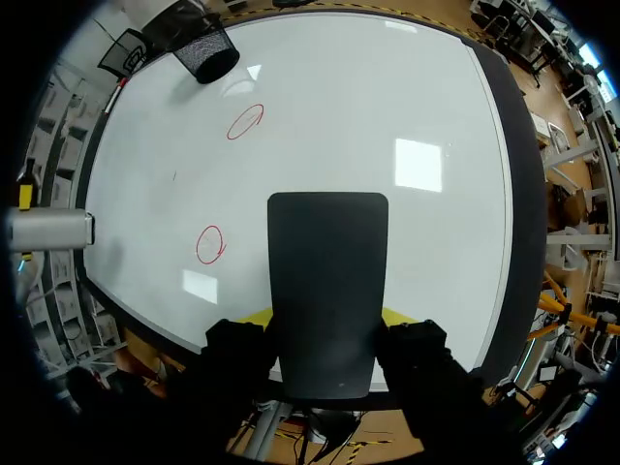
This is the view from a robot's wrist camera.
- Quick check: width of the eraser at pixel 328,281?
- 4.9 centimetres
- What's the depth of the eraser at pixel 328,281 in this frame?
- 8.4 centimetres
